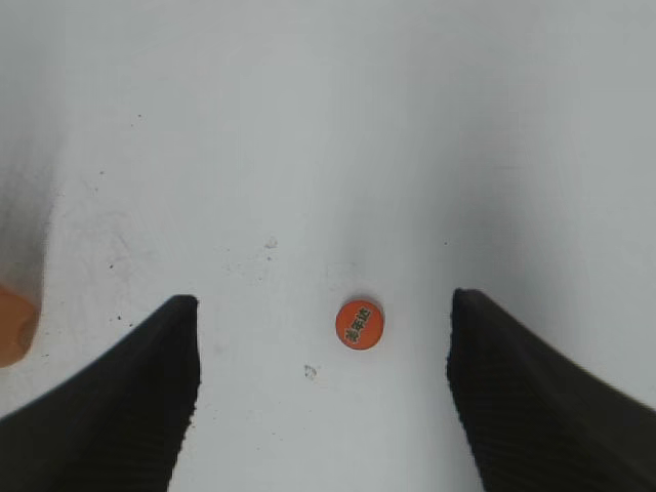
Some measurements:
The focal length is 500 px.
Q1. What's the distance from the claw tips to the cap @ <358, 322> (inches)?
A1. About 7 in.

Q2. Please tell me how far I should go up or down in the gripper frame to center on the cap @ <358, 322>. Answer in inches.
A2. Down 4 in.

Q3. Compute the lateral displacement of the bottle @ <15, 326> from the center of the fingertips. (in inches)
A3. Left 8 in.

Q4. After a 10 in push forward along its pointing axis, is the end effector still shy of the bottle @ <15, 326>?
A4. Nope.

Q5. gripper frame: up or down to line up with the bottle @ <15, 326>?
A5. Down.

